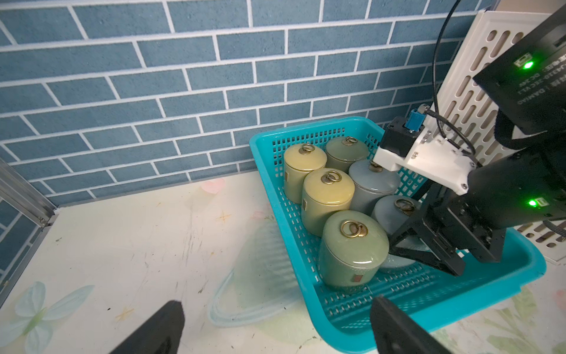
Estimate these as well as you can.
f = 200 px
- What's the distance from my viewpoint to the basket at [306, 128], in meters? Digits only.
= 0.41
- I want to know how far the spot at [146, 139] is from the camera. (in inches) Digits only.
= 16
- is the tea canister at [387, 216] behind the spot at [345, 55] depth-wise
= No
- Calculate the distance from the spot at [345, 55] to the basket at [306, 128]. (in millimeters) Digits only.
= 157
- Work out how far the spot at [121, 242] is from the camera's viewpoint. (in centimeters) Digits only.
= 36
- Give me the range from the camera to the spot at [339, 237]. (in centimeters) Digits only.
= 25
